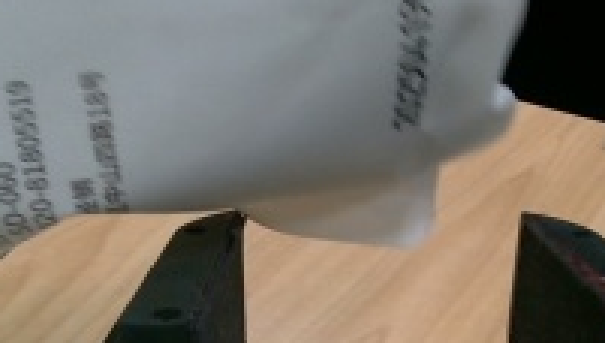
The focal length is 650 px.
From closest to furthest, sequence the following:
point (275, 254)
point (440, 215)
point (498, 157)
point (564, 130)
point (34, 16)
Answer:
point (34, 16)
point (275, 254)
point (440, 215)
point (498, 157)
point (564, 130)

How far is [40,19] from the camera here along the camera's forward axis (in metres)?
0.082

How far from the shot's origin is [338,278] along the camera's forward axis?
0.247 meters

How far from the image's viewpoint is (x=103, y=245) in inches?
10.35

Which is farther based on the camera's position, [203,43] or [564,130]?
[564,130]

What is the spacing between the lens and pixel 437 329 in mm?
222

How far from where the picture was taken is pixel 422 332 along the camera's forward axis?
22.1 centimetres

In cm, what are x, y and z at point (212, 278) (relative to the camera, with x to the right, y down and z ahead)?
(-1.1, 1.4, 8.2)

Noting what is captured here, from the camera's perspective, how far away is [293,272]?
0.249 m

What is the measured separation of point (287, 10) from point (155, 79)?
0.019 m

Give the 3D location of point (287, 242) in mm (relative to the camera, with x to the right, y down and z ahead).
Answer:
(-6, 29, 266)

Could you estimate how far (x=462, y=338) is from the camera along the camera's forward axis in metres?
0.218

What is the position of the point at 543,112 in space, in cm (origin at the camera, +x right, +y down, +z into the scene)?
(14.2, -3.4, 38.3)

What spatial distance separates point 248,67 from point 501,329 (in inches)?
6.75

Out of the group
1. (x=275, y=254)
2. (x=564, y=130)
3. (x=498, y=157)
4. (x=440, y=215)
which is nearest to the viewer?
(x=275, y=254)

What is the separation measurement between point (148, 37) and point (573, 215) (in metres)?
0.250

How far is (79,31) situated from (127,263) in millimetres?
183

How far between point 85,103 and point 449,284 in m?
0.188

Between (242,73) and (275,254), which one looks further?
(275,254)

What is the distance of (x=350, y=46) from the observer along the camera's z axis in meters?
0.086

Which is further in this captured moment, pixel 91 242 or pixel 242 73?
pixel 91 242

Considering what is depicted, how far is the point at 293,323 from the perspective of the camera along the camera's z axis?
22.4cm
